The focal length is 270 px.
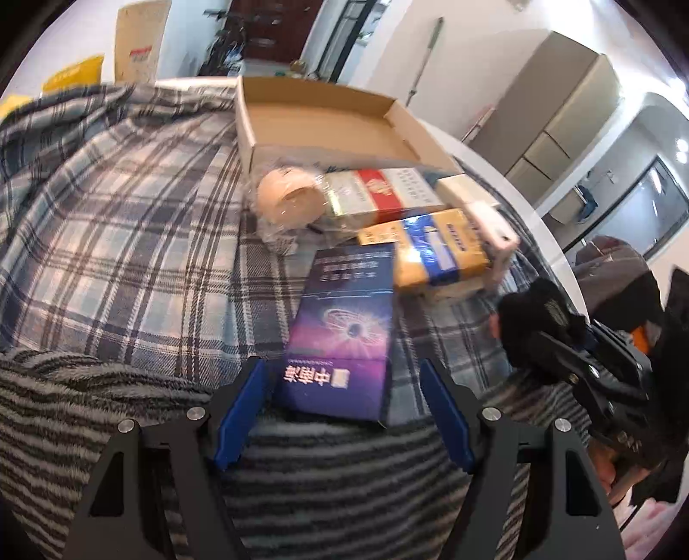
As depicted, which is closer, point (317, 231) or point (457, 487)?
point (457, 487)

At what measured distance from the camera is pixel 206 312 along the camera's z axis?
0.127 meters

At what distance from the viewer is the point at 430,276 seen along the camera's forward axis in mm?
162

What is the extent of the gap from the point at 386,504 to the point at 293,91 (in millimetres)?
402

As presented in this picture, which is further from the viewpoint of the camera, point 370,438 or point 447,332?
point 447,332

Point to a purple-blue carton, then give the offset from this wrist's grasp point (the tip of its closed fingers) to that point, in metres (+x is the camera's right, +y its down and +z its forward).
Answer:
[344,327], offset (0.000, -0.018, -0.011)

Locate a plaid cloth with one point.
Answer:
(120, 215)

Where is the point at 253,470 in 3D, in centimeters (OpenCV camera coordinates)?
(-3.1, 6.2, 7.2)

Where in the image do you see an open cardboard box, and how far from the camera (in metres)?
(327,125), 0.281 metres

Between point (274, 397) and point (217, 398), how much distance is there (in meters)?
0.032

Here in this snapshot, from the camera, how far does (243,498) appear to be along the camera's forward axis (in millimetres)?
65

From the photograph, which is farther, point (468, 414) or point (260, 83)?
point (260, 83)

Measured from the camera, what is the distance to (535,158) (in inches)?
47.66

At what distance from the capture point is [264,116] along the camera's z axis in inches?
9.86

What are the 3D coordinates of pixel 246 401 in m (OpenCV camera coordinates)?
(-0.034, 0.039, 0.083)

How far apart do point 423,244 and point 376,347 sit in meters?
0.093

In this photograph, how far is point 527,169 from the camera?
1287 mm

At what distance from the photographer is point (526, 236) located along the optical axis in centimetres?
30.0

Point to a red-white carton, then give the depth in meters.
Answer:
(383, 189), 0.190 meters

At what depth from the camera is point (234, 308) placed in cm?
13.8

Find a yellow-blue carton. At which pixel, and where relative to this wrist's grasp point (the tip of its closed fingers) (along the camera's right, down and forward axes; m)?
(430,250), offset (0.058, -0.062, 0.039)

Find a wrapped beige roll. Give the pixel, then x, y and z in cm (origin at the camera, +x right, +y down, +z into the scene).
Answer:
(290, 200), at (-2.9, -4.9, 13.6)

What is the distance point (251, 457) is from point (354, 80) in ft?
6.052
